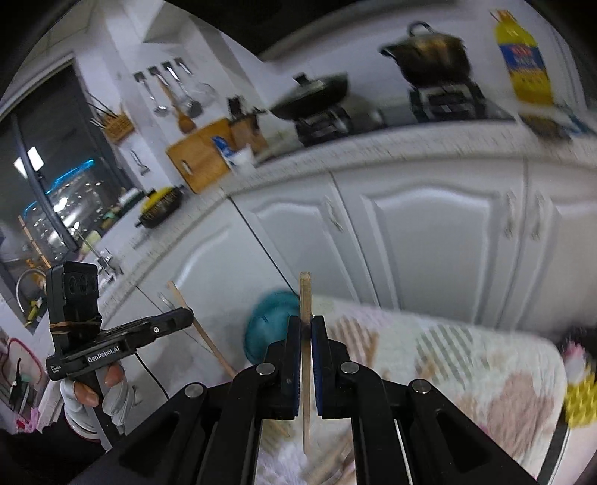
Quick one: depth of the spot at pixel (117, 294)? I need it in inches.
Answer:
20 in.
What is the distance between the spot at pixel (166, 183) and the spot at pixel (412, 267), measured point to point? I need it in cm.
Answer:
126 cm.
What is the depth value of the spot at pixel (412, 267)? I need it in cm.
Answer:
59 cm.
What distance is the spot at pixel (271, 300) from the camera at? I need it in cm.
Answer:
37 cm.
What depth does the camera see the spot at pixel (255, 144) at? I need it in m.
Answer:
0.98 m.
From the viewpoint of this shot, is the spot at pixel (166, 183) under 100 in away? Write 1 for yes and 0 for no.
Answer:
1
